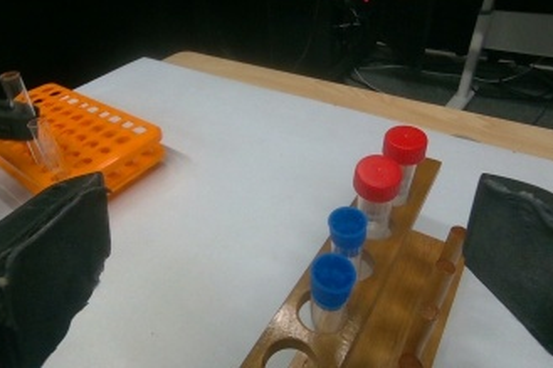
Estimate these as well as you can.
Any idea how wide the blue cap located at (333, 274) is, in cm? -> 1.5 cm.
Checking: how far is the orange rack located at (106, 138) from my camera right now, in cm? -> 37.8 cm.
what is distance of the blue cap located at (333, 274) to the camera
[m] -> 0.134 m.
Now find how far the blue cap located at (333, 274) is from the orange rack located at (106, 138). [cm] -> 31.0 cm.
